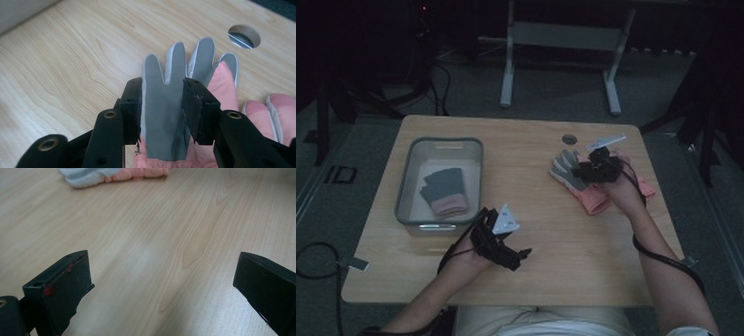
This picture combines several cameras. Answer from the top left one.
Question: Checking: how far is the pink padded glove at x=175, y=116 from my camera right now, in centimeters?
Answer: 14.8 centimeters

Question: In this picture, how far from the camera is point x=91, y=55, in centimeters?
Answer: 21.8 centimeters

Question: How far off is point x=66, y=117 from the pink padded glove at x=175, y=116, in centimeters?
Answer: 12.6 centimeters

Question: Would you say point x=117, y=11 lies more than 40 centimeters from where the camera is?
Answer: no

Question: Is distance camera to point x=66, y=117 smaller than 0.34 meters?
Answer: yes

